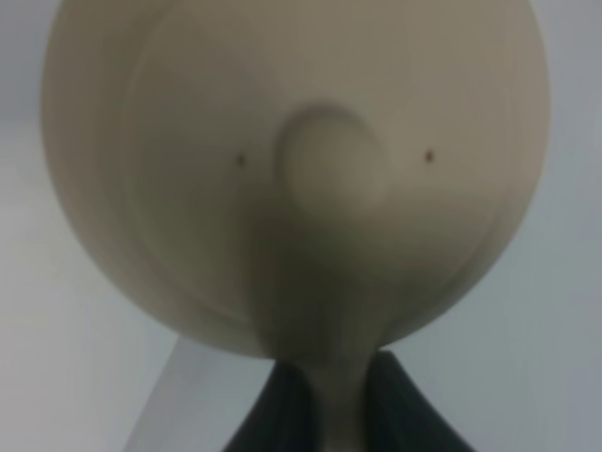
The spot at pixel (417, 420) vs the spot at pixel (2, 227), which is nearer the lens? Reply in plain English. The closer one is the spot at pixel (417, 420).
how far away is the spot at pixel (389, 398) from the camera in this shot
Reply in plain English. Its depth is about 0.097 metres.
please estimate depth for the spot at pixel (297, 387)
Reply in plain English. Somewhere near 0.101 metres.
Work out how far the spot at pixel (417, 420) is from the spot at pixel (389, 398). Reply in plain English. Somewhere around 0.008 metres.
What's the z-distance of the spot at pixel (269, 433) from the camera? Reply in plain English. I'd estimate 0.088 metres.
